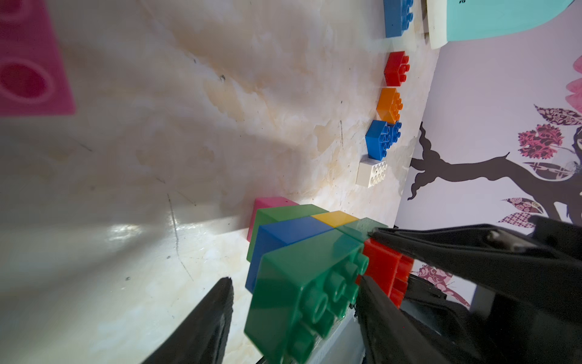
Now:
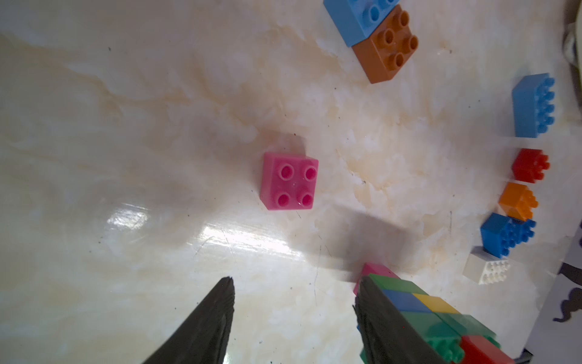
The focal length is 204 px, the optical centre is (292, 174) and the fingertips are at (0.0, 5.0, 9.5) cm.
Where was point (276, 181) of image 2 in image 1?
out of view
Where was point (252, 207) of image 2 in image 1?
out of view
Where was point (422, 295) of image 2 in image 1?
[322, 214]
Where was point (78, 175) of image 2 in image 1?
out of view
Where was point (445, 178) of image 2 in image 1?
[331, 79]
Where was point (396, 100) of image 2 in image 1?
out of view
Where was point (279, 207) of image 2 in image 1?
out of view
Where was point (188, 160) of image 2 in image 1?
out of view
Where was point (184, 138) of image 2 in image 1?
out of view
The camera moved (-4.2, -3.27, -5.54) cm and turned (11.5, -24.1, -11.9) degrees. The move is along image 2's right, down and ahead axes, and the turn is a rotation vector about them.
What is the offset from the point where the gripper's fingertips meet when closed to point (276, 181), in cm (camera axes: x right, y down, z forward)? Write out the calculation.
Same point in image 1: out of view, so can't triangulate
Estimated depth ≈ 11.9 cm
Right of the camera = (x - centre x) · depth / focal length = (276 - 292) · 11.9 / 204 = -0.9 cm
Down from the camera = (y - centre y) · depth / focal length = (181 - 174) · 11.9 / 204 = 0.4 cm
Offset = (right, down, depth) - fingertips = (-0.9, 0.4, 11.9) - (0.0, 5.0, 9.5) = (-0.9, -4.6, 2.4) cm
If I closed now, would that point be between the fingertips? no
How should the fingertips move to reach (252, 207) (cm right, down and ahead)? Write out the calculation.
Same point in image 1: out of view, so can't triangulate
Estimated depth ≈ 13.8 cm
Right of the camera = (x - centre x) · depth / focal length = (252 - 292) · 13.8 / 204 = -2.7 cm
Down from the camera = (y - centre y) · depth / focal length = (207 - 174) · 13.8 / 204 = 2.2 cm
Offset = (right, down, depth) - fingertips = (-2.7, 2.2, 13.8) - (0.0, 5.0, 9.5) = (-2.7, -2.8, 4.3) cm
If I closed now, would that point be between the fingertips? no
